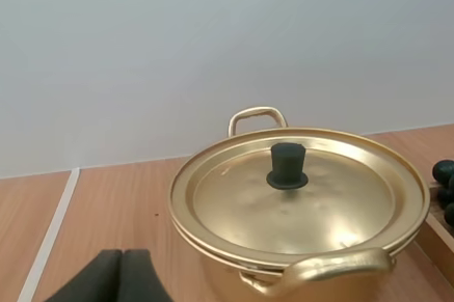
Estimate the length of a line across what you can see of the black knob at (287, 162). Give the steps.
Real size ≈ 3.2 cm
Opposite edges: (287, 142), (287, 189)
Size in pixels = 189 - 142 = 47 px
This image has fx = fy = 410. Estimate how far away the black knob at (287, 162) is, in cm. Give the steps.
Distance = focal length × real size / size in pixels = 410 × 3.2 / 47 = 27.9 cm
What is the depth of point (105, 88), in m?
0.462
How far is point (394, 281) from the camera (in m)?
0.289
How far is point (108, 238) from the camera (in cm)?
38.1
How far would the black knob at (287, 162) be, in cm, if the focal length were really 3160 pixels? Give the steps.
Distance = focal length × real size / size in pixels = 3160 × 3.2 / 47 = 215.1 cm
